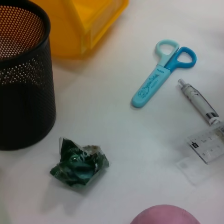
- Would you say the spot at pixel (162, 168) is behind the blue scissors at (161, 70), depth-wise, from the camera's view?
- No.
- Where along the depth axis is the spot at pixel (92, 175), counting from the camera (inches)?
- That's 8.9 in.
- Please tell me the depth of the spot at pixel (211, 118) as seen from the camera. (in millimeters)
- Its depth is about 294 mm.
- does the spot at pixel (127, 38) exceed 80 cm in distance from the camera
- No.
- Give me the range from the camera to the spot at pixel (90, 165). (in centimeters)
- Close to 23.0 cm.
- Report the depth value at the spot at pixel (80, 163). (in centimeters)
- Somewhere near 22.8 cm.
